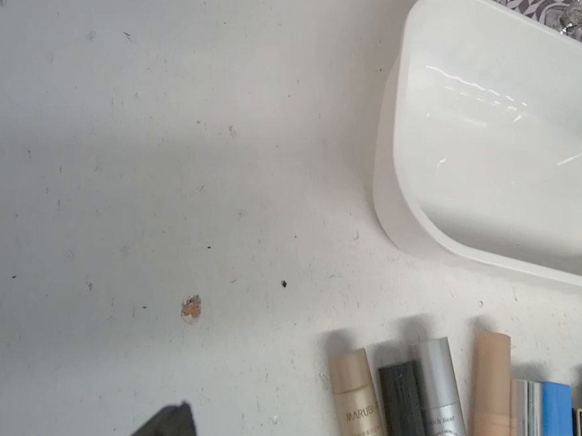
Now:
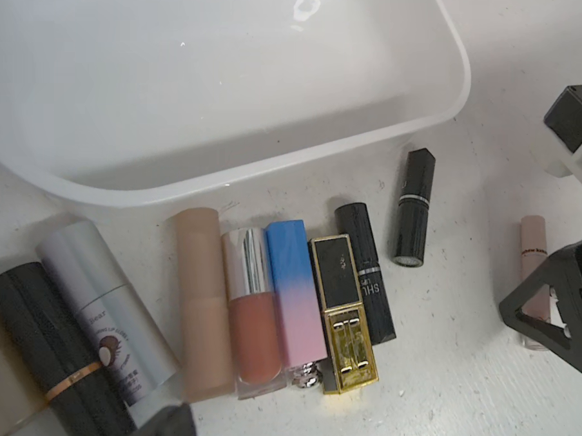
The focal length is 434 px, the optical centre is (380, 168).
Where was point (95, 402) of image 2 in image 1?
out of view
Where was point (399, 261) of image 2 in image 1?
out of view
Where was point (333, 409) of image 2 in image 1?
out of view
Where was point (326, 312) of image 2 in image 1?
out of view
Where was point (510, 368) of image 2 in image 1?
out of view
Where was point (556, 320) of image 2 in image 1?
out of view
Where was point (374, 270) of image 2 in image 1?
out of view
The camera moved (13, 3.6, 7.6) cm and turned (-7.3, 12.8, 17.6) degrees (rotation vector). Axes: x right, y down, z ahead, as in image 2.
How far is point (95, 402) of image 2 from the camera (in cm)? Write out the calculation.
Match in image 1: out of view, so can't triangulate
Depth by eye ~ 17.6 cm
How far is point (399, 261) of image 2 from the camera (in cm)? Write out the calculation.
Match in image 1: out of view, so can't triangulate
Depth by eye ~ 28.3 cm
